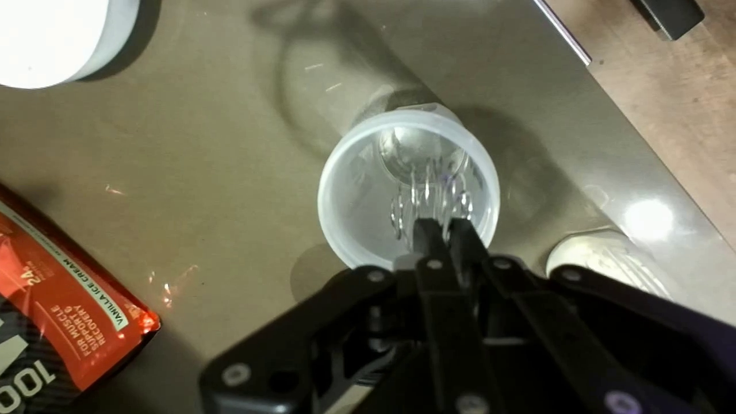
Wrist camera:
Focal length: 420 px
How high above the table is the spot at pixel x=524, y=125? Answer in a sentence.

Its height is 0 centimeters.

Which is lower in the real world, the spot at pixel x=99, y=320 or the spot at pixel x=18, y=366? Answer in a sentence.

The spot at pixel x=99, y=320 is lower.

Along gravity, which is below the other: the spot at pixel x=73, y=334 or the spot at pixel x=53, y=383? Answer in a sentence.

The spot at pixel x=73, y=334 is lower.

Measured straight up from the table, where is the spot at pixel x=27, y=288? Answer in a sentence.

Its height is 8 centimeters.

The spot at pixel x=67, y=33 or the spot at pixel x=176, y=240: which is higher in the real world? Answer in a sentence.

It's the spot at pixel x=67, y=33.

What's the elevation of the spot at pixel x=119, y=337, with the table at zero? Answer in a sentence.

Its height is 5 centimeters.

